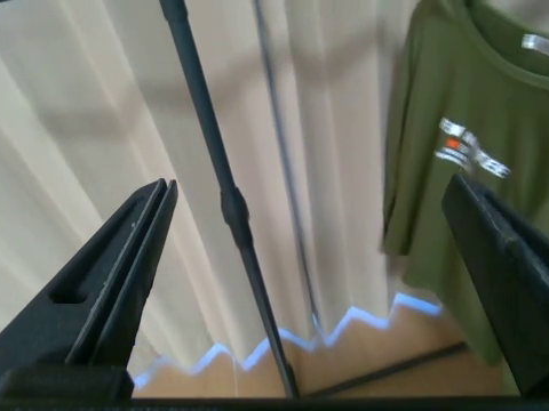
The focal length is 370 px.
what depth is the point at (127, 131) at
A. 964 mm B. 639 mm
B.
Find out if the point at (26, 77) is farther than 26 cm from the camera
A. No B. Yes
B.
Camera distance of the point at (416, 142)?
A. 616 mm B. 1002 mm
A.
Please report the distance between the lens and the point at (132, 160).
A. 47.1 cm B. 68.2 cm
B.
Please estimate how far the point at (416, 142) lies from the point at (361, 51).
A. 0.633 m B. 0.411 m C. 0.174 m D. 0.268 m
C.
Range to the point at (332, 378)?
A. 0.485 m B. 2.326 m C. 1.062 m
C.
